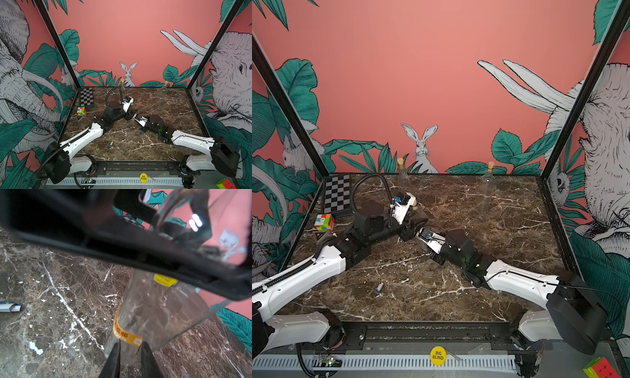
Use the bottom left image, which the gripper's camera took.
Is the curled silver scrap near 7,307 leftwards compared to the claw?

yes

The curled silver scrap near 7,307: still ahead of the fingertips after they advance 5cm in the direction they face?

yes

